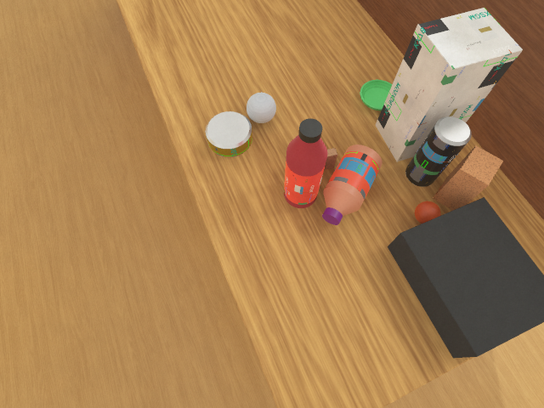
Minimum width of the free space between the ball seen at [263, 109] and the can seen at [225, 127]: 0.3 in
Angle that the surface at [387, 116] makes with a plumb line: 0 degrees
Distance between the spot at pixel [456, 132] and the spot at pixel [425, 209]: 5.0 in
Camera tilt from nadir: 25 degrees
